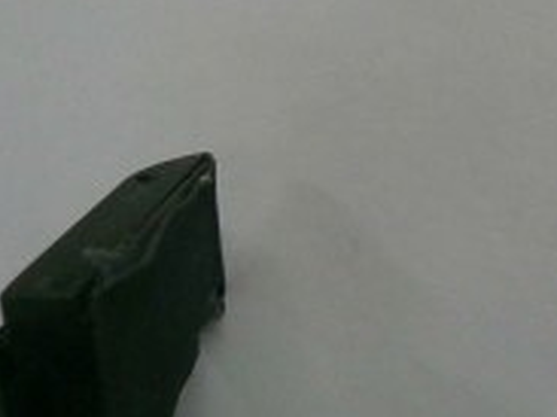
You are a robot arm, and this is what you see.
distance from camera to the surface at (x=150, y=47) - 0.13 metres.
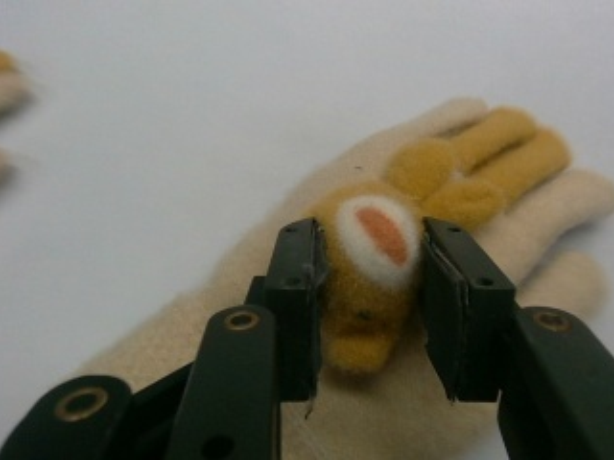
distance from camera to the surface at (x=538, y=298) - 0.13 metres.
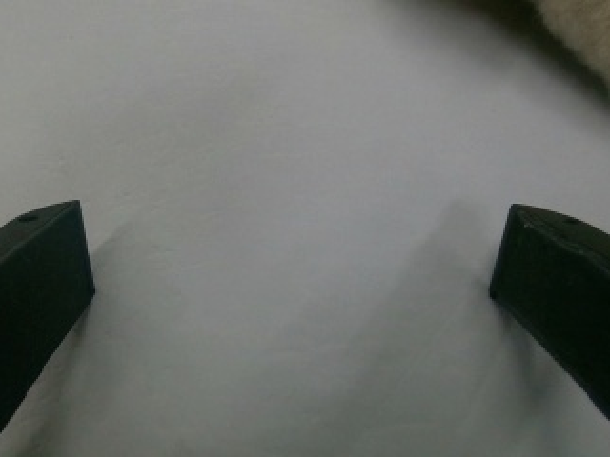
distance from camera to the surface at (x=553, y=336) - 0.08 metres.
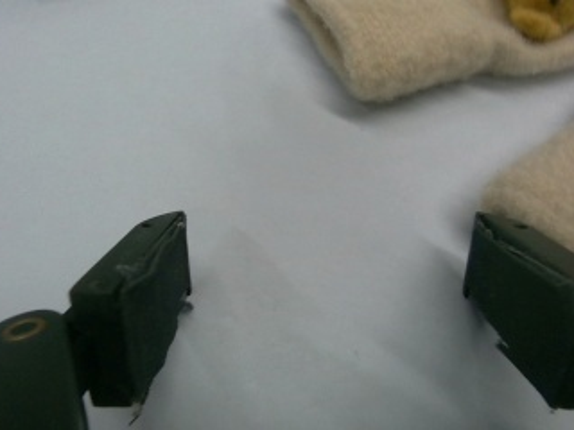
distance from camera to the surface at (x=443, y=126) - 0.13 metres.
